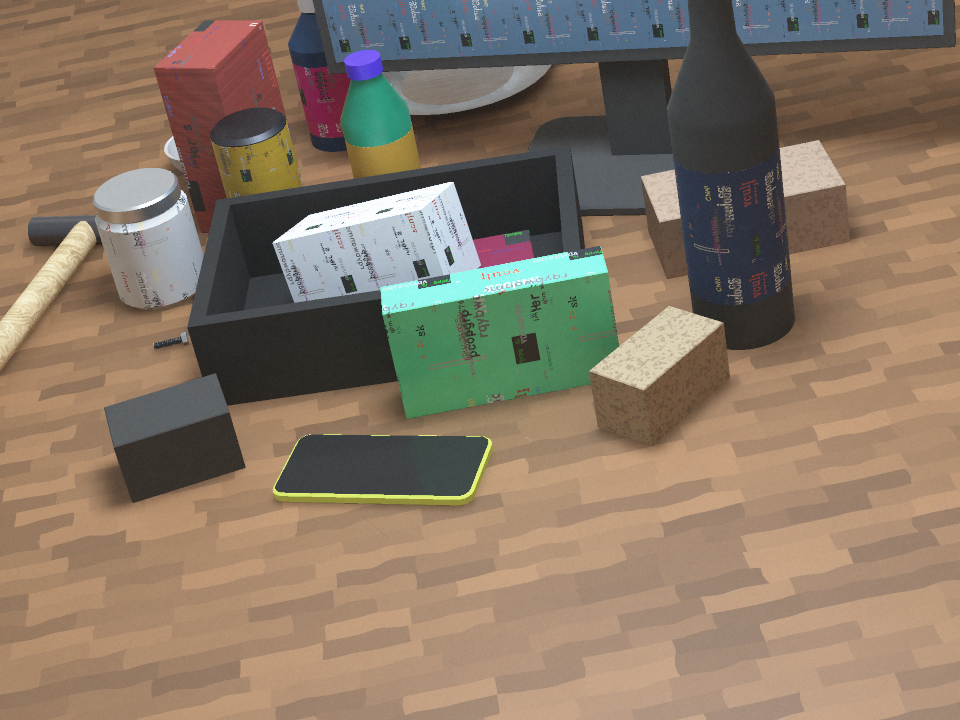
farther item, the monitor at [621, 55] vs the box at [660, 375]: The monitor.
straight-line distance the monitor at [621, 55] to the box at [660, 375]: 0.40 m.
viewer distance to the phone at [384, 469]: 1.34 m.
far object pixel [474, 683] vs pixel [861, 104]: Pixel [861, 104].
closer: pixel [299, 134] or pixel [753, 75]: Pixel [753, 75].
